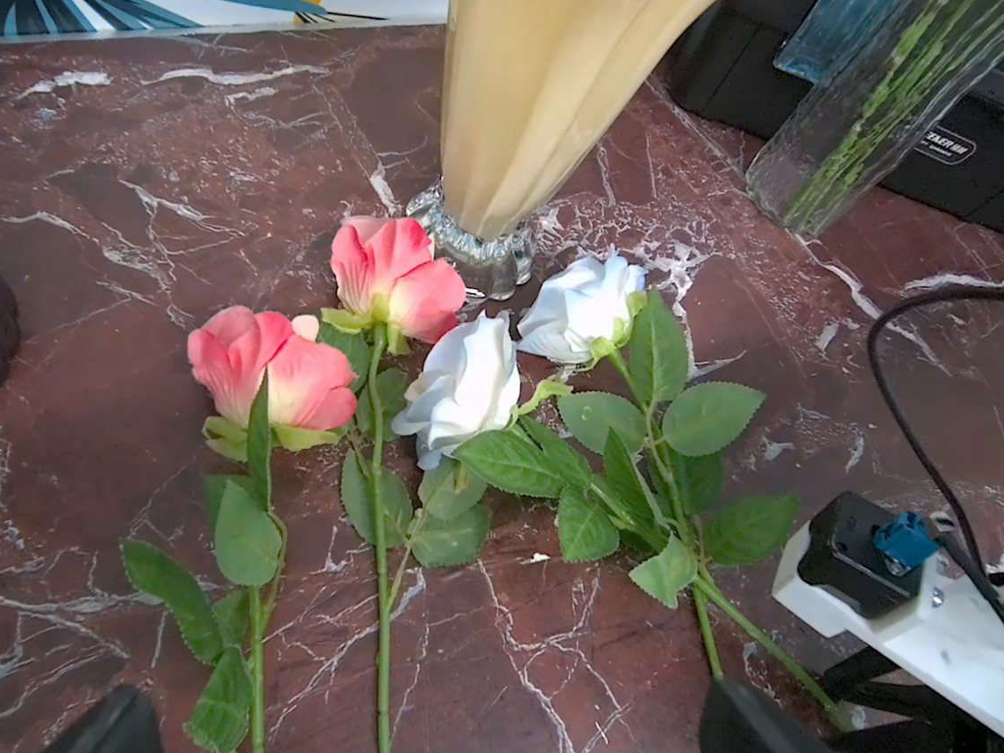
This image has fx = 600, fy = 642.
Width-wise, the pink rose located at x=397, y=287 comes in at 7.5 cm.
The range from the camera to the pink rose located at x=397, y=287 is 32.7 cm.
